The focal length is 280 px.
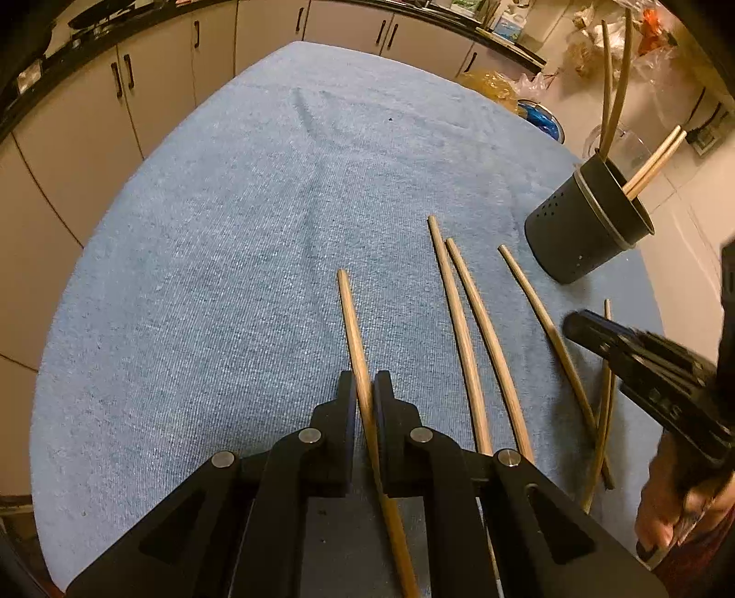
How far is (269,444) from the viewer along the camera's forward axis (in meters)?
0.11

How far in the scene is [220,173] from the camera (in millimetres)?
158

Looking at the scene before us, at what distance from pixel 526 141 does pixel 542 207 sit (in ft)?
0.74

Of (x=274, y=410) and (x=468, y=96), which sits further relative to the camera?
(x=468, y=96)

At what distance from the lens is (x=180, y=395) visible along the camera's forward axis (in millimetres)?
105

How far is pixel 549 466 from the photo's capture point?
136 millimetres

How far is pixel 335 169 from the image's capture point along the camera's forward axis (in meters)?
0.18

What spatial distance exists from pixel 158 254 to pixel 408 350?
0.489 ft

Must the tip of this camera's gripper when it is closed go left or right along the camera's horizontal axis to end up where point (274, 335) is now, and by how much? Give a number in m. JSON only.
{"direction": "left", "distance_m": 0.043}

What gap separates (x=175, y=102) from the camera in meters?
0.68

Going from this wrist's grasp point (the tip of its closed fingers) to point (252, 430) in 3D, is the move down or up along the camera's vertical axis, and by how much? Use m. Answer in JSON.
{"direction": "down", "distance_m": 0.020}

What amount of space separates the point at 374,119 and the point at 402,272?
17.1 centimetres

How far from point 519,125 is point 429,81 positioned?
16.7cm

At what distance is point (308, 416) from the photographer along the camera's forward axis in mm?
119

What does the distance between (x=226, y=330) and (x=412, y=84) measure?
381 millimetres

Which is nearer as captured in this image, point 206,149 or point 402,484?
point 402,484

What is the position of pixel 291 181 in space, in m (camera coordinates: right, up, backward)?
(-0.049, 0.083, -0.169)

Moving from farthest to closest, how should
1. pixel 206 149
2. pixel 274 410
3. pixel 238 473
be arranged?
pixel 206 149 → pixel 274 410 → pixel 238 473

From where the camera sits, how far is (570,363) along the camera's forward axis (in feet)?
0.55

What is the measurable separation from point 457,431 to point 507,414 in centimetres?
3.7

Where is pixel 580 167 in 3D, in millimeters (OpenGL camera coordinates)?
(166, 108, -151)

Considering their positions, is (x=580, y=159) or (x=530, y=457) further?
(x=580, y=159)

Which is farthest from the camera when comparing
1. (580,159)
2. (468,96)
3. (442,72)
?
(442,72)

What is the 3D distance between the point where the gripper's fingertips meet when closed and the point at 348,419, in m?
0.04

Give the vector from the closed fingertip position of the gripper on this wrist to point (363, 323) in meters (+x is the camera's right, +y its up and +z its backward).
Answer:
(-0.001, 0.026, -0.013)

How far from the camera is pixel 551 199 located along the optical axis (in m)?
0.18

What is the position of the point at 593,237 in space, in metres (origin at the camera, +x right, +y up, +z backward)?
(0.168, 0.051, -0.154)
